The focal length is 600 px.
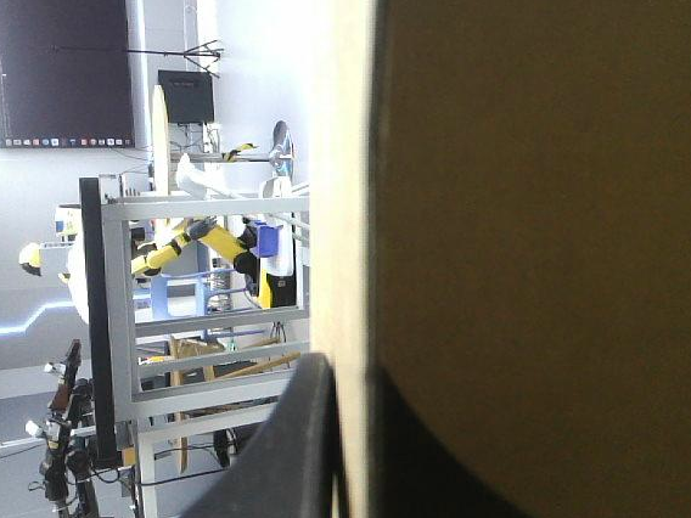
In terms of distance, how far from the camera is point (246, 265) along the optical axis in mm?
3606

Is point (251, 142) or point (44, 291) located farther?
point (44, 291)

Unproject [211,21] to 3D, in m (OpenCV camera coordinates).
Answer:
(-1.158, -2.055, 5.131)

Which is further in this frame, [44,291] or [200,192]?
[44,291]

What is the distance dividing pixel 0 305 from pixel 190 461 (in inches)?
126.92

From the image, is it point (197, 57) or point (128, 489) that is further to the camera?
point (197, 57)

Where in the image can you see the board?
[557,220]

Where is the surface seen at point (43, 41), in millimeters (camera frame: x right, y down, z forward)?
(-2512, -1810, 4952)

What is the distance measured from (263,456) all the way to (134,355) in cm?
189.2

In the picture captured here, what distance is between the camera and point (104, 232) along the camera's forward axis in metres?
1.649

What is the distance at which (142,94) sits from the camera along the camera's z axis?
5.352 m

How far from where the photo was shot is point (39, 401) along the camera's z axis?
4.621 m

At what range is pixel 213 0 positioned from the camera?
503.3cm

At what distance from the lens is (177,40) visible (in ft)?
17.689

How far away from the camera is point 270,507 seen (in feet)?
0.227

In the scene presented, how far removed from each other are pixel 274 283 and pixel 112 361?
152.9 centimetres

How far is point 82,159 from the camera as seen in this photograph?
5.237 meters

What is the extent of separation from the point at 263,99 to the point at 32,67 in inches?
90.48
